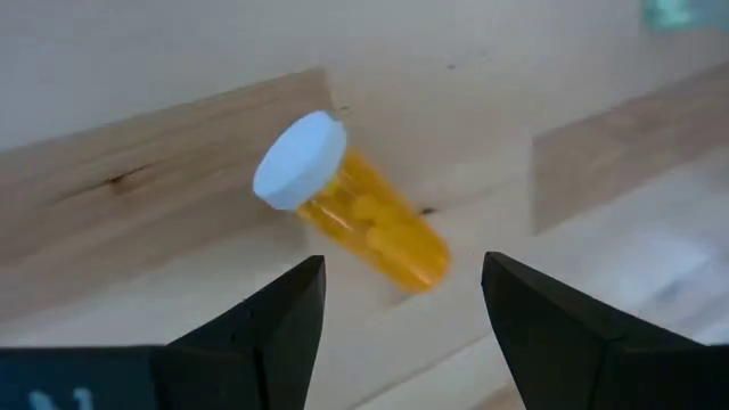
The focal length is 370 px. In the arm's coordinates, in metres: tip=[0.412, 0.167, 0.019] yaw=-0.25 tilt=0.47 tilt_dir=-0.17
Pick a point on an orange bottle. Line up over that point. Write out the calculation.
Orange bottle: pixel (355, 220)
Where the gripper would land: (402, 268)
Error right in the picture ≈ -0.015 m
Error up in the picture ≈ 0.017 m
Picture right, in the arm's axes = (cos(yaw), sin(yaw)) = (cos(-0.25), sin(-0.25)) = (0.969, -0.247)
Picture up, in the arm's axes = (-sin(yaw), cos(yaw)) = (0.247, 0.969)
Move = error right * picture right + error up * picture up = -0.015 * (0.969, -0.247) + 0.017 * (0.247, 0.969) = (-0.010, 0.020) m
Target = tip + move = (0.412, 0.167) + (-0.010, 0.020) = (0.402, 0.187) m
Length of the move = sqrt((-0.010)^2 + 0.020^2) = 0.022 m
Lined up before moving (within 0.02 m)? 0.022 >= 0.02, so no
